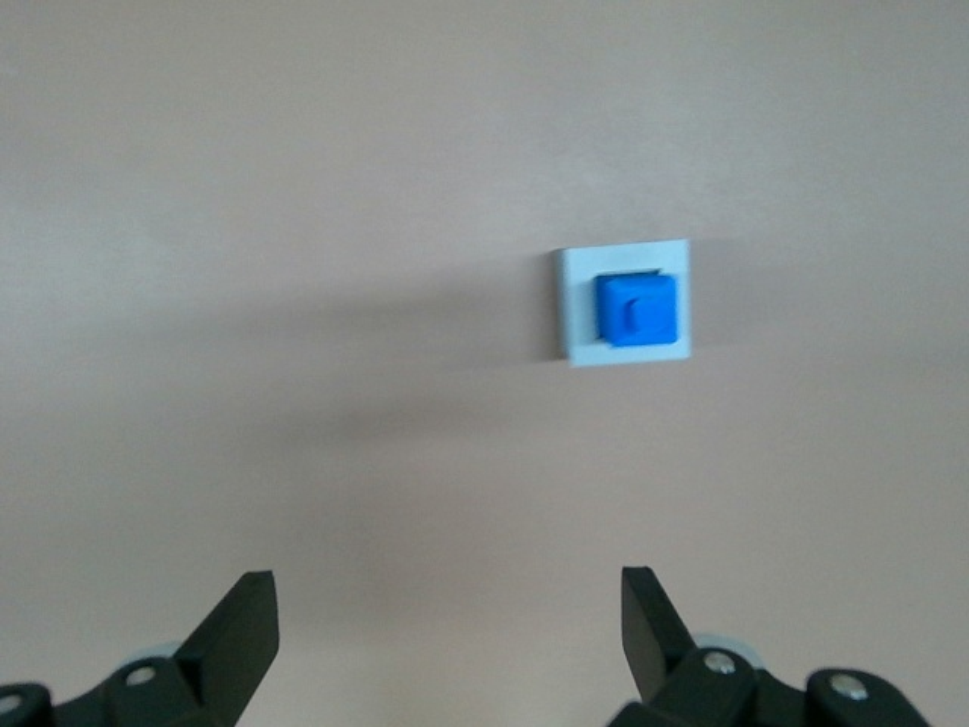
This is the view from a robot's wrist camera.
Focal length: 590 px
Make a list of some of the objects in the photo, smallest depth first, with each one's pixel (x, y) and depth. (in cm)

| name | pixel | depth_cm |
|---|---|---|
| blue plastic block | [633, 309] | 38.0 |
| light blue square block | [577, 268] | 44.0 |

